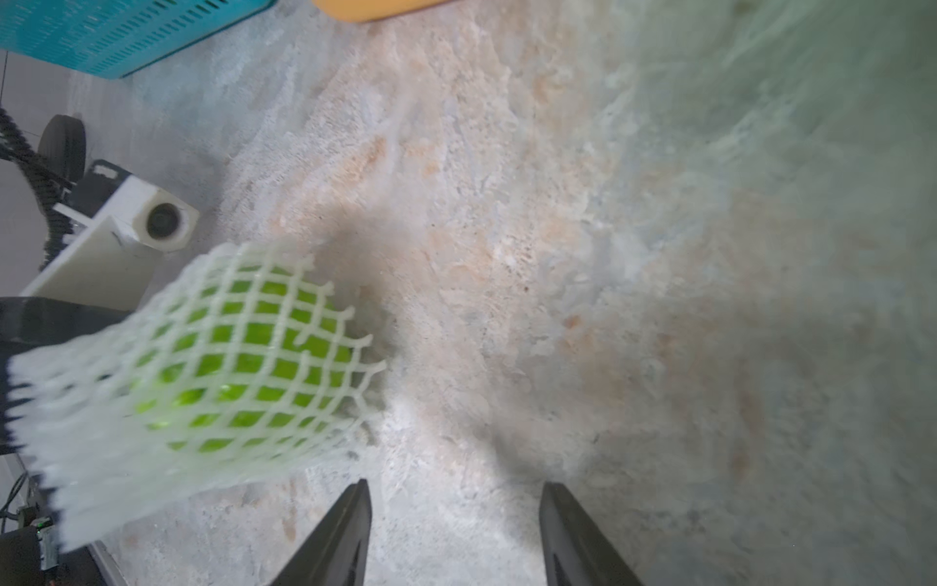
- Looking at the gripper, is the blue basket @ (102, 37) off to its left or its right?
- left
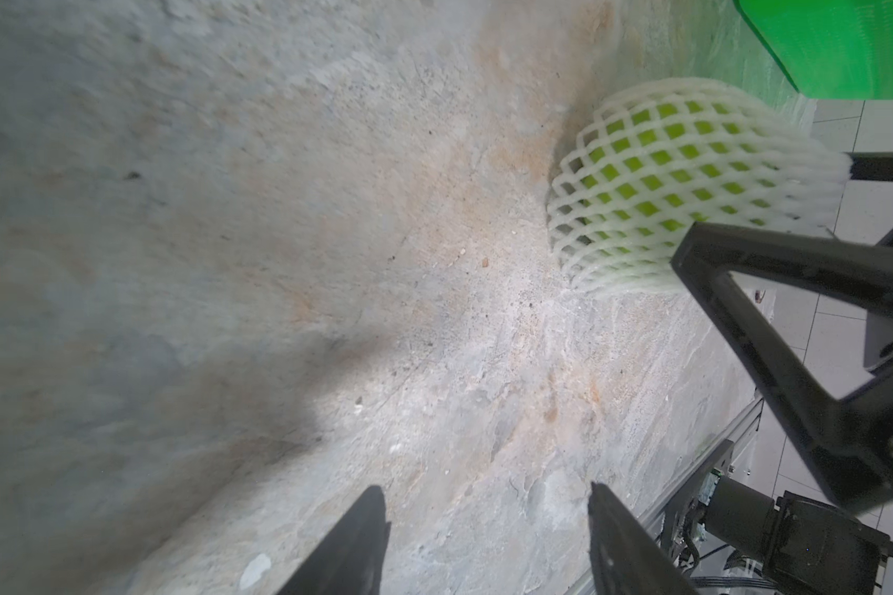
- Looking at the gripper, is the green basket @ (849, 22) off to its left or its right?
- right
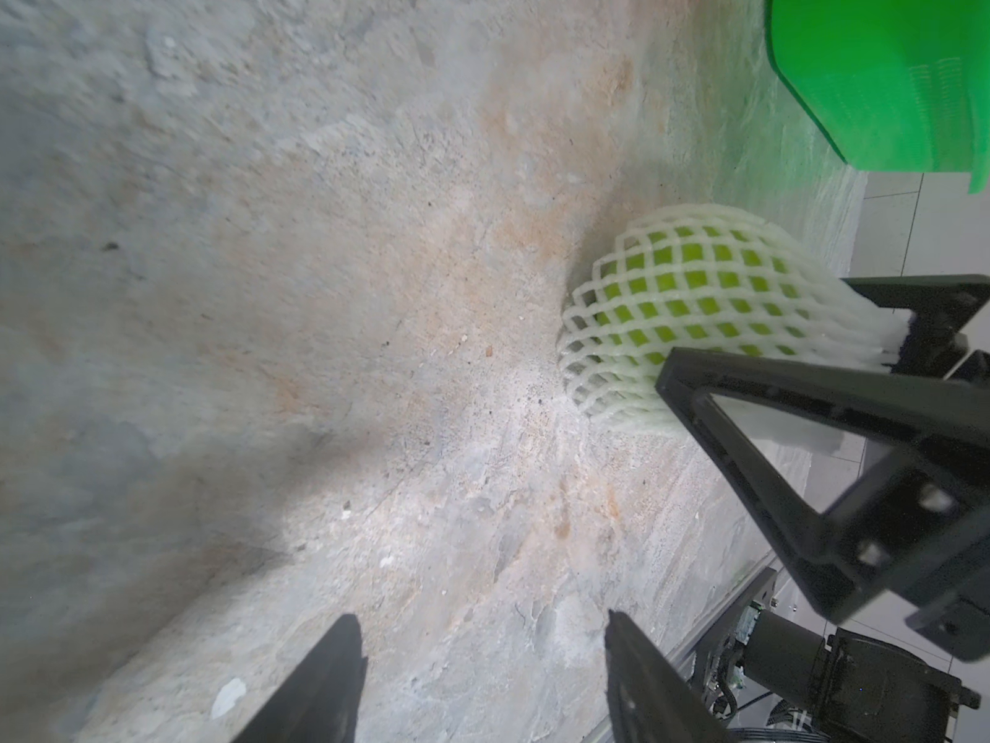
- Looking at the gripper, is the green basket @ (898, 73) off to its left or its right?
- right
